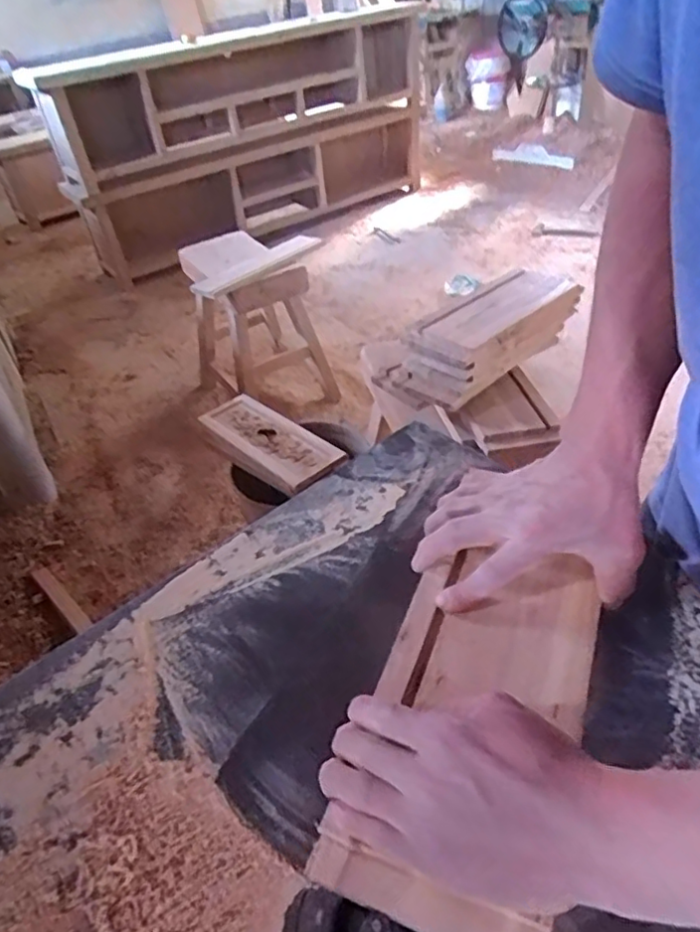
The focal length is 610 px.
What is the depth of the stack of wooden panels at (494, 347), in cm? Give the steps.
Opposite edges: (407, 395), (570, 281)
True size: about 34.9 cm
Size in pixels = sqrt((570 - 407)^2 + (395 - 281)^2) = 199 px
Distance = focal length * true size / size in pixels = 610 * 34.9 / 199 = 107.0 cm
